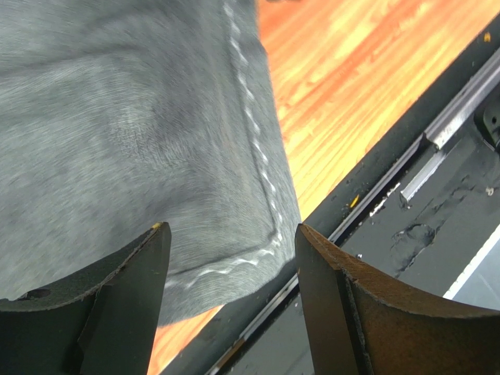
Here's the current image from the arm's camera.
The grey cloth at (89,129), relative to the gripper: left side or right side?
left
What is the forward (approach-axis) distance from the jaw tips to the grey cloth?
~7.8 centimeters
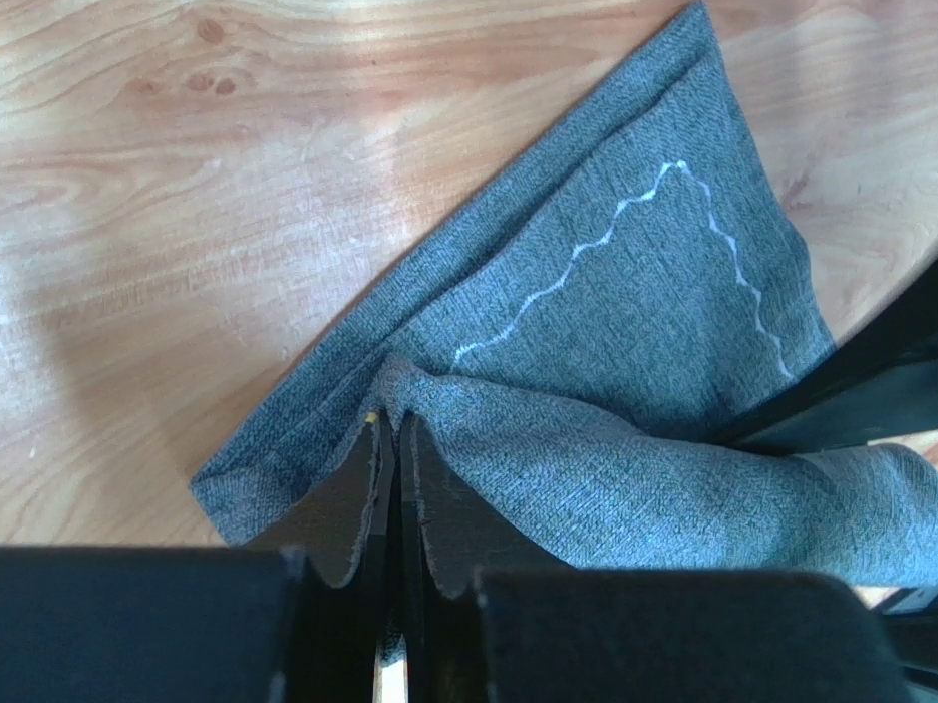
The light wavy stitch, relative to the gripper: left side or right side?
right
What is the forward (approach-axis) distance from the jaw tips to the light wavy stitch?
~8.7 centimeters
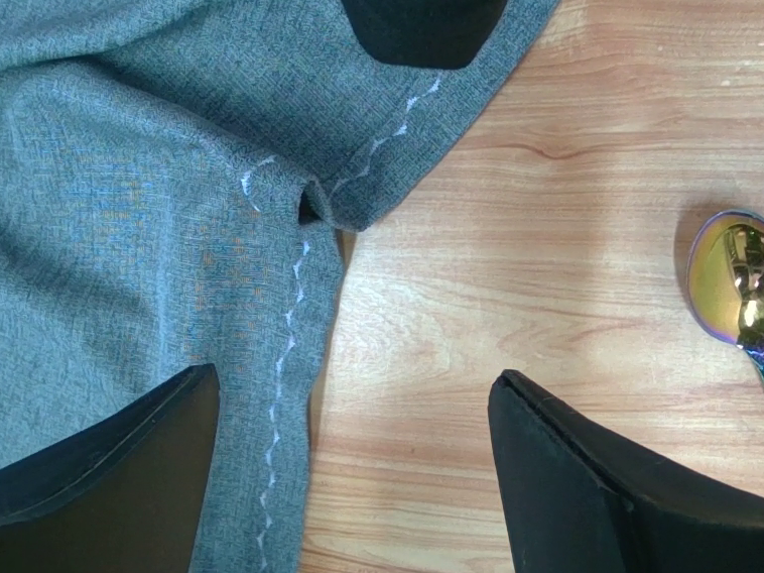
The spoon, relative to the gripper: left side or right side?
right
What is the forward (approach-axis) distance from the jaw tips to the handle?
~4.8 centimeters
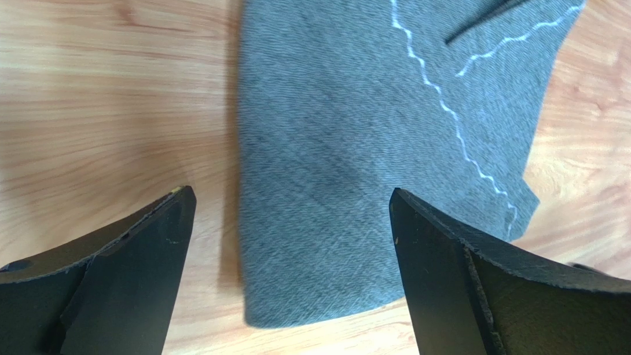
The grey cloth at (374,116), relative to the gripper: left side or right side?
right
What is the forward (approach-axis) distance from the jaw tips to the grey cloth?
~4.6 centimeters
